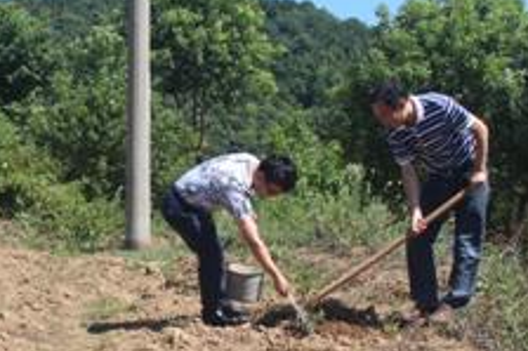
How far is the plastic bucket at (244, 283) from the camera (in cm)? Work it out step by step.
Edge pixels: (244, 263), (244, 305)
True size ~ 23.9 cm
Size in the image = 305 - 263 = 42 px
Focal length ~ 1230 px
Depth = focal length * true size / size in the image = 1230 * 23.9 / 42 = 699.9 cm
